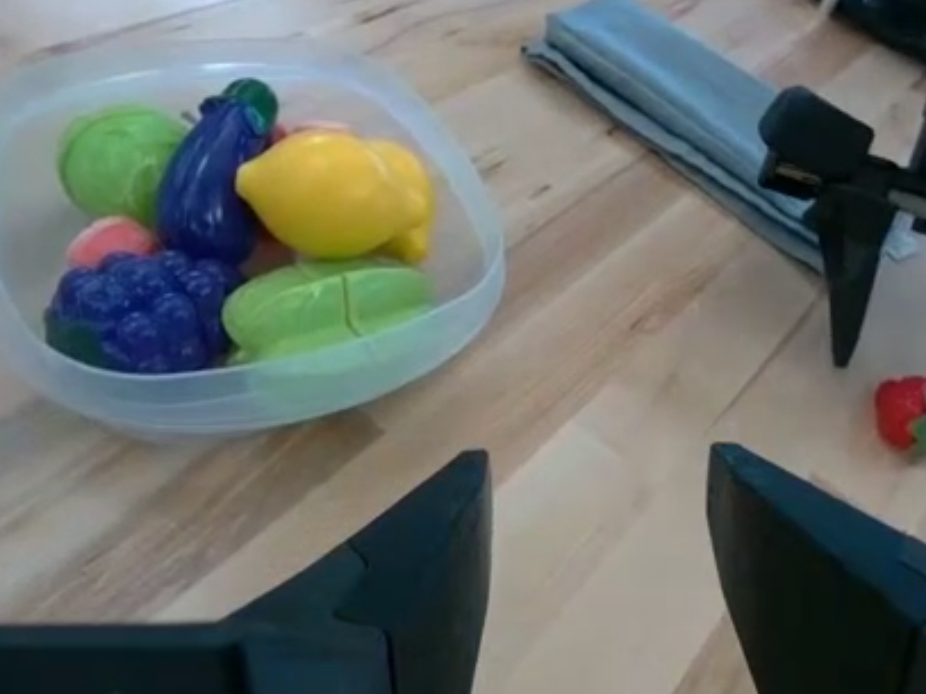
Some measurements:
<question>In the gripper's own frame, where vertically is the dark purple aubergine compared with the gripper's line of pointing? Measure in centimeters.</question>
<answer>up: 1.4cm</answer>
<question>Is the pink toy ball seen at (114, 233) to the gripper's left or to its right?</question>
<answer>left</answer>
<question>Where is the bowl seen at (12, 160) relative to my fingertips, in my own frame? Measure in centimeters.</question>
<answer>left: 19.2cm, then up: 3.1cm, then forward: 16.6cm</answer>
<question>can u tell if the dark purple aubergine is left or right of gripper</question>
<answer>left</answer>
<question>How far does the camera sit from the dark purple aubergine? Measure in centimeters.</question>
<answer>24.6cm</answer>
<question>I want to know the distance between the gripper fingertips and the red strawberry seen at (922, 412). Measure in centimeters.</question>
<answer>25.5cm</answer>
